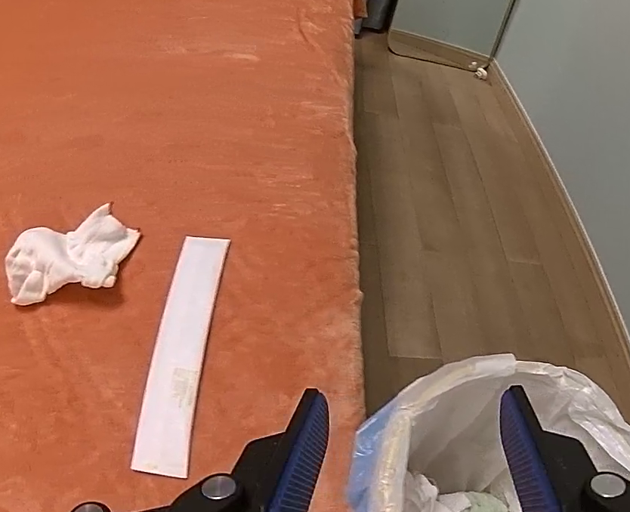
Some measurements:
**Question:** dist pixel [595, 300] to the white-bag-lined round trash bin at pixel [607, 413]? (Unit: mm)
**Answer:** 907 mm

**Question:** What's the depth to the orange bed at pixel [109, 88]? (Unit: mm)
**Answer:** 590 mm

**Question:** Depth to the white-bag-lined round trash bin at pixel [607, 413], please. (Unit: mm)
**Answer:** 333 mm

